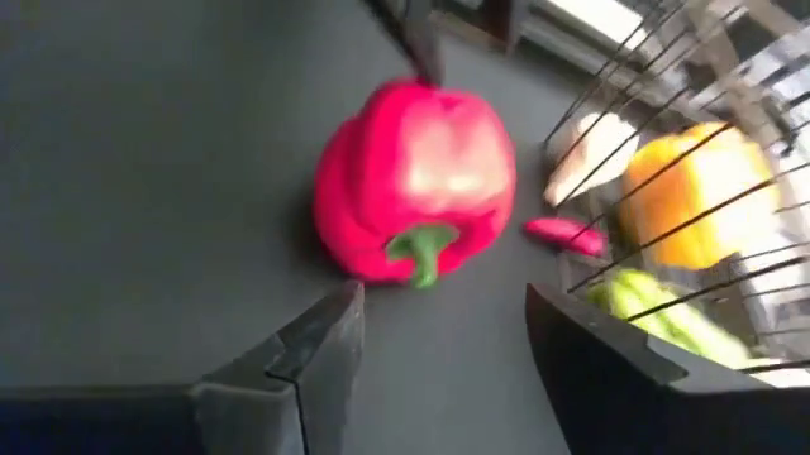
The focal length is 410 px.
Before I do anything, I need to know how wide the red pepper at pixel (414, 176) is. Answer in a sentence.
I'd put it at 76 millimeters.
The red pepper at pixel (414, 176) — depth? Answer in a sentence.
That's 139 millimeters.
